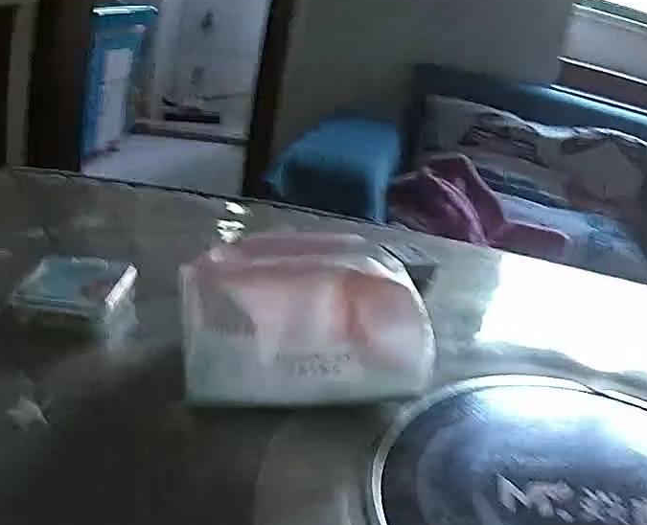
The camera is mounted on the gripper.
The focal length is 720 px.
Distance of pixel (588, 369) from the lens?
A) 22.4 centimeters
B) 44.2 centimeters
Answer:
B
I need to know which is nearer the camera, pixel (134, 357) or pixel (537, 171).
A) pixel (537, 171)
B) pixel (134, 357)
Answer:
B
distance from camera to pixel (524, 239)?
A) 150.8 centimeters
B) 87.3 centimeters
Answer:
A
